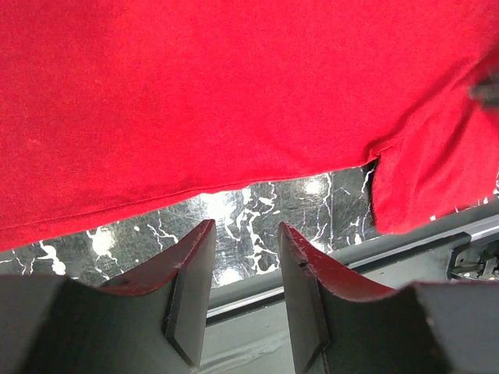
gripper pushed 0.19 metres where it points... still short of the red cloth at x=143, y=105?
No
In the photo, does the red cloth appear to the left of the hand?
Yes
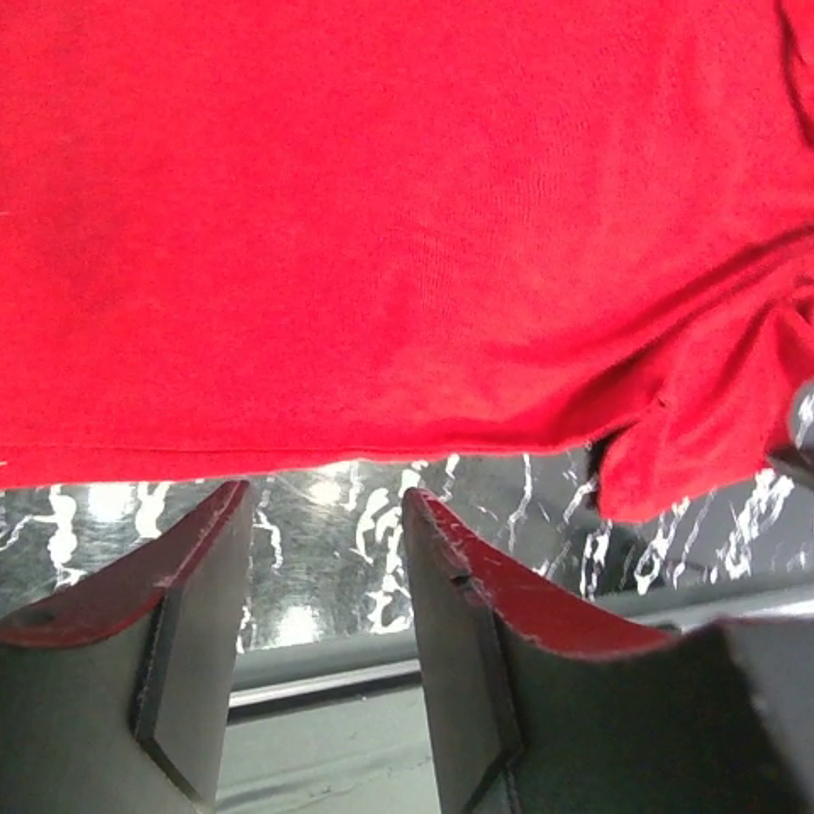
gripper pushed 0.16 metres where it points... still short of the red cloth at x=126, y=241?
No
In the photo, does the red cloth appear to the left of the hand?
Yes
